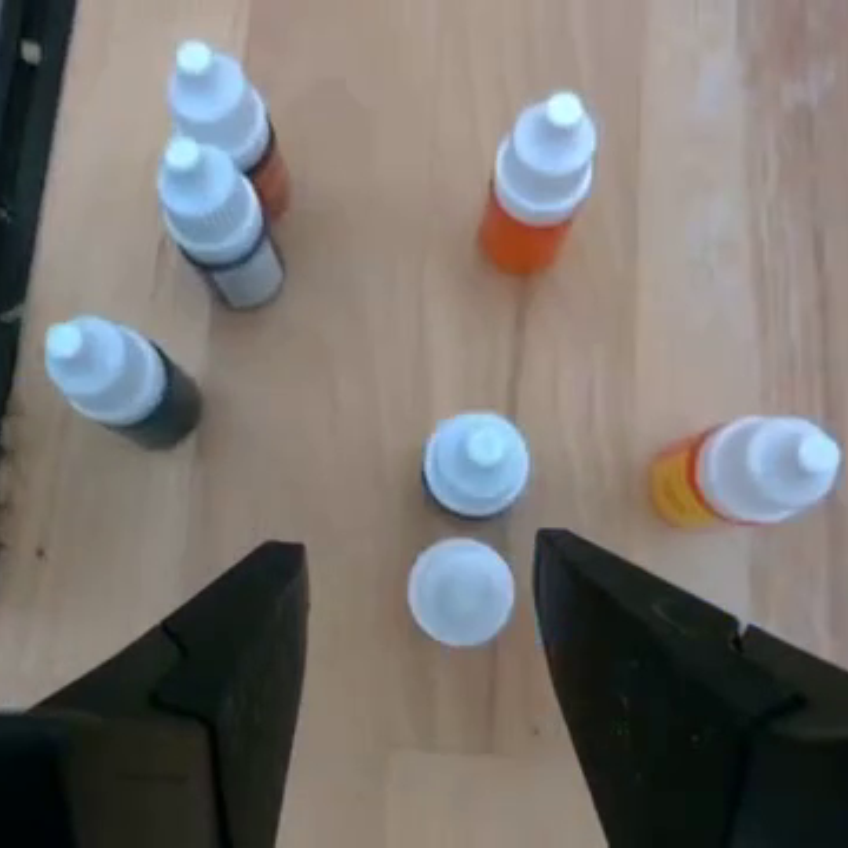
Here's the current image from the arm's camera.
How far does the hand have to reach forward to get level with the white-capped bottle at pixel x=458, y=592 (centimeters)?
0.8 centimeters
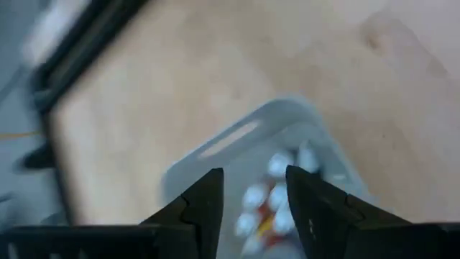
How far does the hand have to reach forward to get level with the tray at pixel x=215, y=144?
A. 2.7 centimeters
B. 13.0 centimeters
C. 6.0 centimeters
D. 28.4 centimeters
B
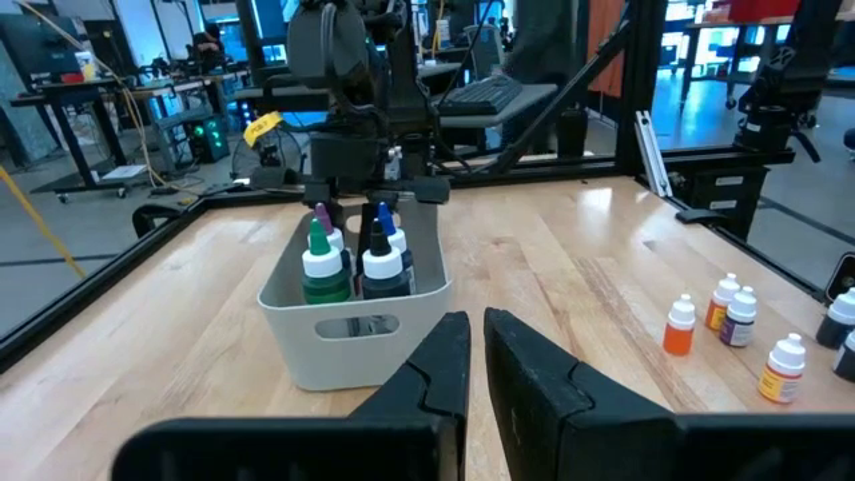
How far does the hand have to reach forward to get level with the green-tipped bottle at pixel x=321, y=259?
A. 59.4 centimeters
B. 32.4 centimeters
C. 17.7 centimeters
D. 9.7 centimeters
C
